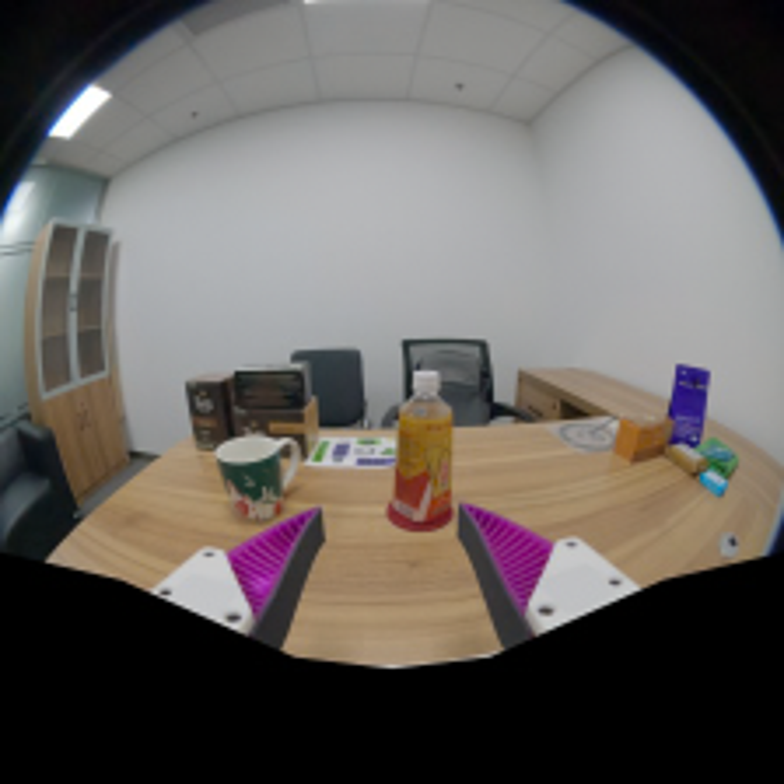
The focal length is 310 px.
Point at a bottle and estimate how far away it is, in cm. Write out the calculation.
Position in the image: (425, 456)
Edges: (397, 447), (449, 453)
Apparent size = sqrt((449 - 397)^2 + (453 - 447)^2) = 52 px
Real size: about 5.8 cm
Depth = focal length * real size / apparent size = 310 * 5.8 / 52 = 34.6 cm
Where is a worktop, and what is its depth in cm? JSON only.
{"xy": [159, 526], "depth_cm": 28.6}
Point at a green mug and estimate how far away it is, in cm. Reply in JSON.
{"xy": [253, 474], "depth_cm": 32.2}
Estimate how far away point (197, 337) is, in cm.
152.1
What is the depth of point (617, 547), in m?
0.256
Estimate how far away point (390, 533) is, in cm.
34.2
